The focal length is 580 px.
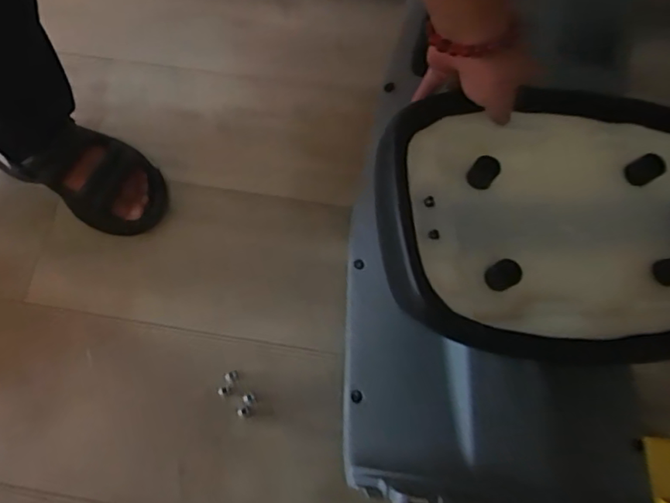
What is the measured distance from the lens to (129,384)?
25.89 inches

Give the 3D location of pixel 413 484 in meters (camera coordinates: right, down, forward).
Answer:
(0.065, 0.204, 0.548)

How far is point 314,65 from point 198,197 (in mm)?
280

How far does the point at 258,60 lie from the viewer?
86.8 centimetres

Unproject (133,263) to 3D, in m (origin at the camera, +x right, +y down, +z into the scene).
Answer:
(-0.257, 0.016, 0.709)

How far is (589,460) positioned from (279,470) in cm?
30.0

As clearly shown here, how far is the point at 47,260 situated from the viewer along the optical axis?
70.0 cm

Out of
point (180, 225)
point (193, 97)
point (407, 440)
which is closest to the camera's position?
point (407, 440)

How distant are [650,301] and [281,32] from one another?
61.3 cm

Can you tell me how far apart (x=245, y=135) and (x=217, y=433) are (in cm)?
40.2

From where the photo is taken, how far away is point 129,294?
2.281 feet

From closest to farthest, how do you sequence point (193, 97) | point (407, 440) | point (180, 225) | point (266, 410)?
point (407, 440), point (266, 410), point (180, 225), point (193, 97)

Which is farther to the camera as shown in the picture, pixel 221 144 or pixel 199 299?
pixel 221 144

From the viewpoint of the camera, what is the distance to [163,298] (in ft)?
2.289

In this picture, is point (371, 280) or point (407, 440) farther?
point (371, 280)

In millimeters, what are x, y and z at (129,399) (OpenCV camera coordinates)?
(-237, 169, 652)

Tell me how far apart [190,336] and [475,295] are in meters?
0.334

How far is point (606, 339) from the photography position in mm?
582

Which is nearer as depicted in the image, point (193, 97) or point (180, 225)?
point (180, 225)

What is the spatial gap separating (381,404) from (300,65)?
51.5 centimetres

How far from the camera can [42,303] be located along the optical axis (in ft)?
2.230

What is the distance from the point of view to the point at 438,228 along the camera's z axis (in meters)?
0.543

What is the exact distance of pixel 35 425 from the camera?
62.0 cm
